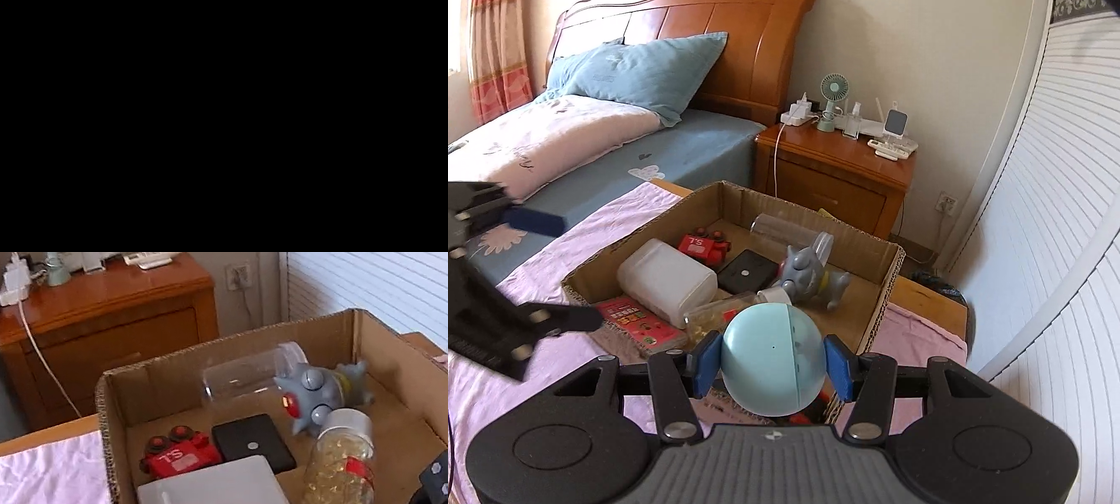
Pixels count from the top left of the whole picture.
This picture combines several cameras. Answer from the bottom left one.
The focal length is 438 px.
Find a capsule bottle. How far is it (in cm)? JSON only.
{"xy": [338, 495], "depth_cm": 25.1}
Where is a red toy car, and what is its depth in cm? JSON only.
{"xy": [180, 455], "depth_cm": 31.0}
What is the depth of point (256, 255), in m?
1.316
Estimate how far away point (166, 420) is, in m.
0.393
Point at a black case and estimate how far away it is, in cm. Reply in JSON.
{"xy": [254, 442], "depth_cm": 34.5}
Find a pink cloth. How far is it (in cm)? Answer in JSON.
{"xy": [16, 495], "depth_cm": 34.6}
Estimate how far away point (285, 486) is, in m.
0.316
